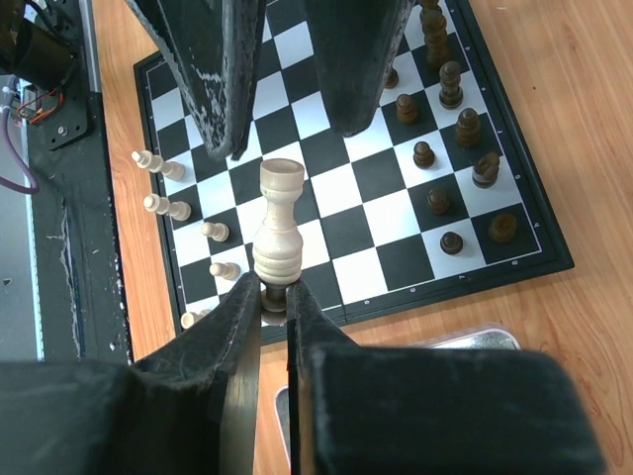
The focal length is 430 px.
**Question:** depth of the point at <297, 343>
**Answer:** about 8.7 cm

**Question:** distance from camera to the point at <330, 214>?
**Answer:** about 34.3 cm

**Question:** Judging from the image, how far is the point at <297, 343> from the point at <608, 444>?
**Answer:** about 29.5 cm

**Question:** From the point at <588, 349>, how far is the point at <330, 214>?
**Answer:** about 20.1 cm

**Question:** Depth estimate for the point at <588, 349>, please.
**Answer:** about 29.3 cm

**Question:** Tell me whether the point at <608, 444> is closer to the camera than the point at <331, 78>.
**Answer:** nope

